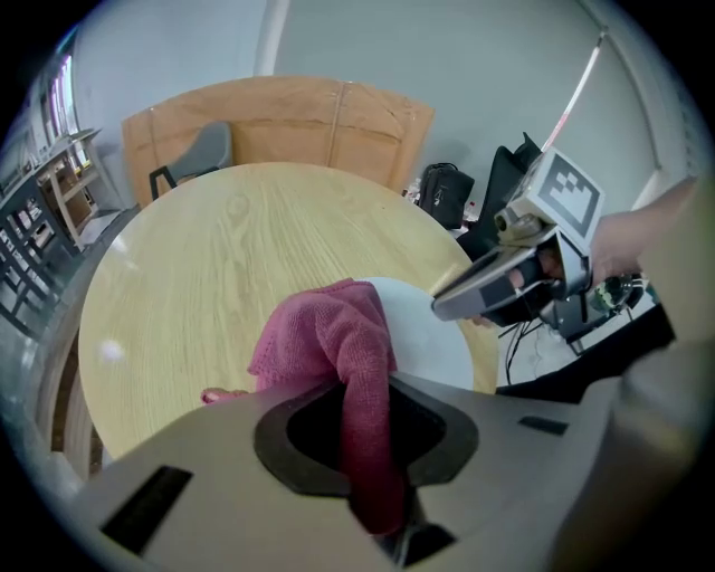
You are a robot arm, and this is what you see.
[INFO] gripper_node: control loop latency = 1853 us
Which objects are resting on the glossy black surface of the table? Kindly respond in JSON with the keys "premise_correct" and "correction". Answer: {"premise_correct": false, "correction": "The surface of the table is not black; it is a light, yellowish wood colour."}
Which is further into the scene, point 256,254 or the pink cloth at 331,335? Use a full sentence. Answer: Seen from the camera, of point 256,254 and the pink cloth at 331,335 the further one is point 256,254.
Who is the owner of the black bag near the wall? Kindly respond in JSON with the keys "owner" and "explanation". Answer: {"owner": null, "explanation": "The owner of the bag cannot be determined from the photo."}
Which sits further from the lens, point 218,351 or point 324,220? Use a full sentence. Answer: In this photo, of point 324,220 and point 218,351, the more distant one is point 324,220.
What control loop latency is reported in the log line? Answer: The reported control loop latency is 1853 us.
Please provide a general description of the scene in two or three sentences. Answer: A gripper holds a piece of fabric over a light wooden table, beside a round, pale dish. A person's arm extends from the right with a second handheld device bearing a black-and-white square marker. Behind the table are a chair, a large brown panel, a black bag and a plain wall.
